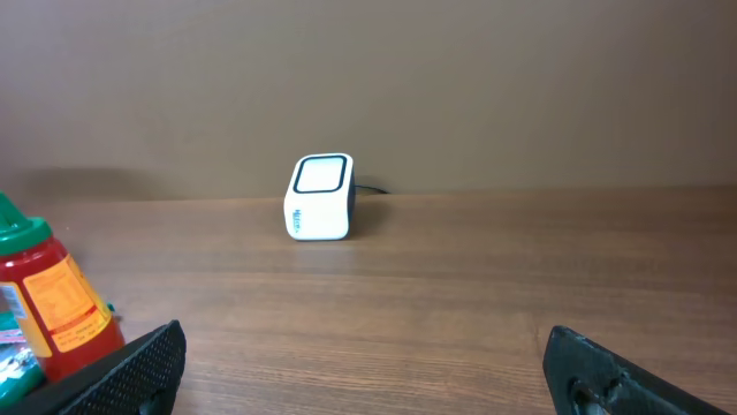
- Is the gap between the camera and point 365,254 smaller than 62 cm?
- yes
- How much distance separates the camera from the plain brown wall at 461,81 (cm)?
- 54.5 cm
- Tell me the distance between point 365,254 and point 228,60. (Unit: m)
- 0.380 m
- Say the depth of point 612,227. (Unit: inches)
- 18.7 in
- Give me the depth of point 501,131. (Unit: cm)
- 56.7 cm
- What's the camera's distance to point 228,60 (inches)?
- 23.2 in
